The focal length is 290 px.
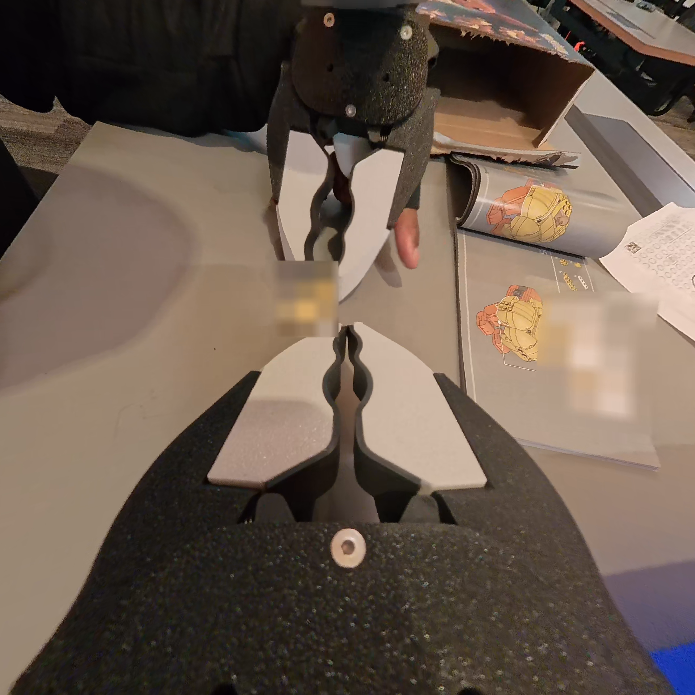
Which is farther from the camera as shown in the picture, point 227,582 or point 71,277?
point 71,277

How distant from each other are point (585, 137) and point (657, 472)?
0.466 meters

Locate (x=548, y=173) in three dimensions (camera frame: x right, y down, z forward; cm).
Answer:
(23.6, -20.4, 34.1)

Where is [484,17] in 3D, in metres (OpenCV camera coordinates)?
(0.161, -0.388, 0.343)

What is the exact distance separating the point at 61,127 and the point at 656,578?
7.627ft

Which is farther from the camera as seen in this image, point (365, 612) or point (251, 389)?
point (251, 389)

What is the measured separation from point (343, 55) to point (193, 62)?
0.160m

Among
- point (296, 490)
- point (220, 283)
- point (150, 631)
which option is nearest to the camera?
point (150, 631)

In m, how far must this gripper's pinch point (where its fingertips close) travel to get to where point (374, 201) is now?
0.082

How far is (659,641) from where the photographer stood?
5.47 inches

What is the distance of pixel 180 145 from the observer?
0.263 m

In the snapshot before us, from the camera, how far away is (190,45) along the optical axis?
0.224m

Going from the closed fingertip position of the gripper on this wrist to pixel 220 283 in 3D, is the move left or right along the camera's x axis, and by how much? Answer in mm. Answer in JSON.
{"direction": "left", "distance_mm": 86}

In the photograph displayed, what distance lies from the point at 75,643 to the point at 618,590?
0.720 ft

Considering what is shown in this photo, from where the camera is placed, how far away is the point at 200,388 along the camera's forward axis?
0.162 meters

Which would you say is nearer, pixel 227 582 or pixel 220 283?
pixel 227 582

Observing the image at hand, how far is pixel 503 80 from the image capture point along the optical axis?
0.459 metres

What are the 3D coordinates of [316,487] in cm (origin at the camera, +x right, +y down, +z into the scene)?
(-0.8, 3.5, 7.2)

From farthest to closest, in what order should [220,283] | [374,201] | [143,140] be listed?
[143,140]
[220,283]
[374,201]

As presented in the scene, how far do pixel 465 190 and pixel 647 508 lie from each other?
0.951 feet

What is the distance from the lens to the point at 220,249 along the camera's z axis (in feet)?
0.697

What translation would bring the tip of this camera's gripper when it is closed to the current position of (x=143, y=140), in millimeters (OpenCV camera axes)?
(-180, -174, 114)

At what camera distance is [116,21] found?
21.6 centimetres

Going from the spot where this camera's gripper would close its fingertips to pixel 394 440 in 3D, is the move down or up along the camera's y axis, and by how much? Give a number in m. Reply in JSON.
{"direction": "down", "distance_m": 0.033}

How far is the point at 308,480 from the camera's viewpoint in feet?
0.226

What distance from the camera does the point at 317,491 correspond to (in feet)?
0.245

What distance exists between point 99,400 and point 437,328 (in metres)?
0.206
